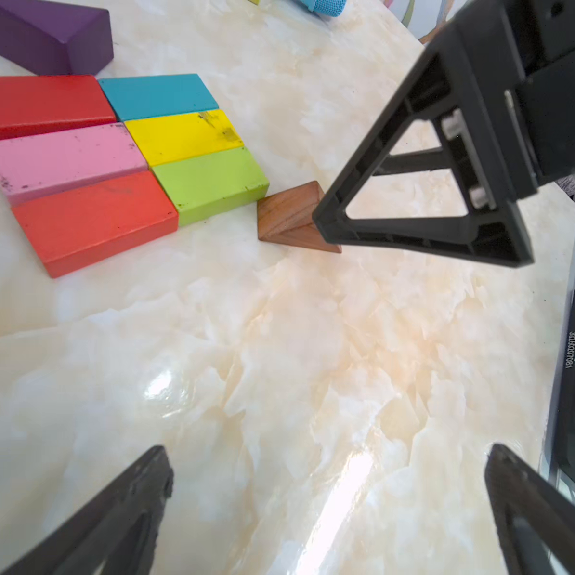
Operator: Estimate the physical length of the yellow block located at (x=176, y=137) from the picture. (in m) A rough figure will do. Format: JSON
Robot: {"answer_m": 0.06}
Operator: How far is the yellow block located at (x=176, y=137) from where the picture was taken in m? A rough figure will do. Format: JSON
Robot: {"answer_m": 0.19}
